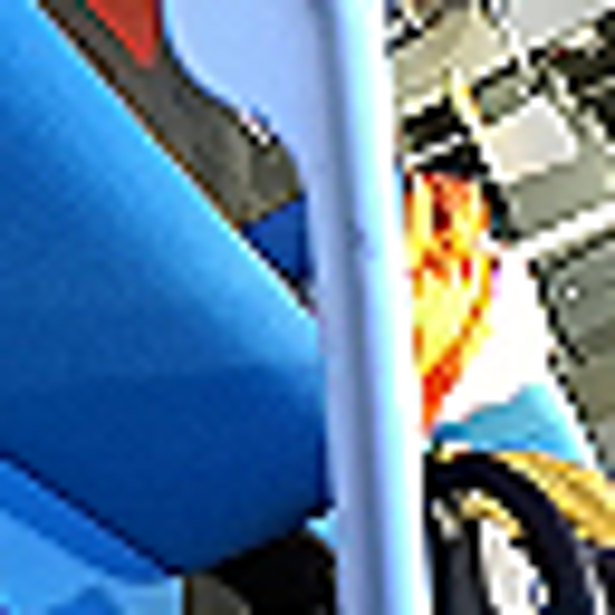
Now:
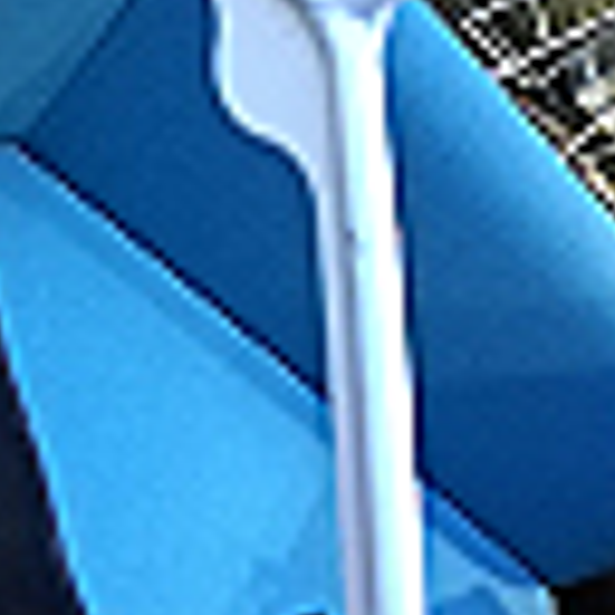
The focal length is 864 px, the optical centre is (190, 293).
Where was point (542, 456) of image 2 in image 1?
[159, 453]
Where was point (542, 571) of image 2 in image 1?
[170, 562]
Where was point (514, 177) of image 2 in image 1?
[101, 165]
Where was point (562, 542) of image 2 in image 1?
[182, 531]
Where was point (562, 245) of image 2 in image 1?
[157, 240]
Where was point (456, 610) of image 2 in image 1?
out of view
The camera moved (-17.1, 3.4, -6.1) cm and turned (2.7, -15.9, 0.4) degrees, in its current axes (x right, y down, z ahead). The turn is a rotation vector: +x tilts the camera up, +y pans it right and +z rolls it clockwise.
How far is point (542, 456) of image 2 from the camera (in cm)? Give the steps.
Same point in image 1: (159, 453)
Lens distortion: small
With the camera's turn undone = (159, 453) rotated by (-2.7, 15.9, -0.4) degrees = (405, 501)
Parallax in x = 405 - 542 = -137 px
Pixels from centre = 405 - 190 = 215 px
Depth = (focal length · move right - pixels from centre · move ahead) / parallax = (864 · (-17.1) - 215 · (-6.1)) / (-137) = (-14774.4 - (-1311.5)) / (-137) = -13462.9 / (-137) = 98.3 cm
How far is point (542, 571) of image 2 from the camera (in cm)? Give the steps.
Same point in image 1: (170, 562)
Lens distortion: small
With the camera's turn undone = (170, 562) rotated by (-2.7, 15.9, -0.4) degrees = (419, 617)
Parallax in x = 419 - 542 = -123 px
Pixels from centre = 419 - 190 = 229 px
Depth = (focal length · move right - pixels from centre · move ahead) / parallax = (864 · (-17.1) - 229 · (-6.1)) / (-123) = (-14774.4 - (-1396.9)) / (-123) = -13377.5 / (-123) = 108.8 cm
